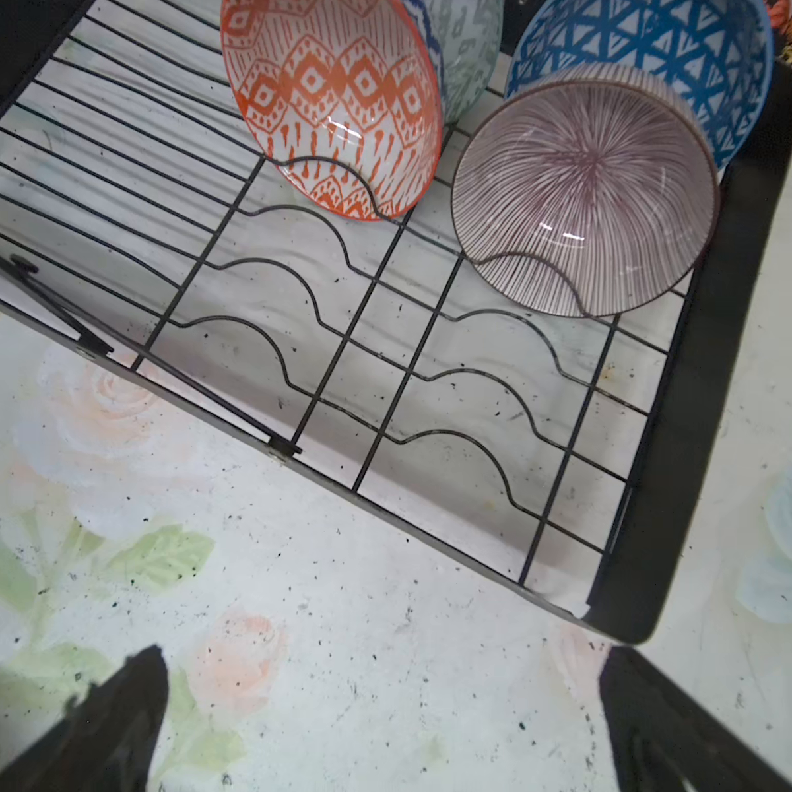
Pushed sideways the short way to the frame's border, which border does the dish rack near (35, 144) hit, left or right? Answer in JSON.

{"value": "left"}

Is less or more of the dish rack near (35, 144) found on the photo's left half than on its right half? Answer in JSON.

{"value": "more"}

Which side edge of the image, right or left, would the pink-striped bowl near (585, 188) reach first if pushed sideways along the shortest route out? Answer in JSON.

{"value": "right"}

